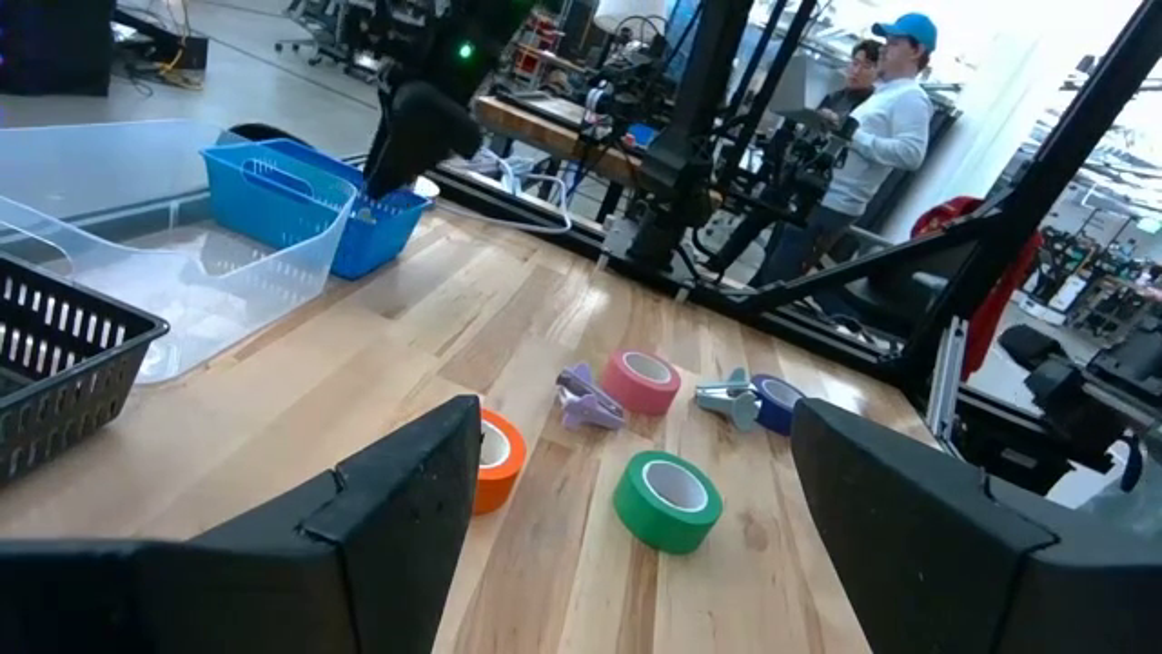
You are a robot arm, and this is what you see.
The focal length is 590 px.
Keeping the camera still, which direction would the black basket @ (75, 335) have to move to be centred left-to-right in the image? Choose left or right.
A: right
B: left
A
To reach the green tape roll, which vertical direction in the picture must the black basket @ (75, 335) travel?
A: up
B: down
B
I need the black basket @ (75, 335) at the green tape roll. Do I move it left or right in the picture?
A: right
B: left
A
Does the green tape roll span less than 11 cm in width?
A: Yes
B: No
A
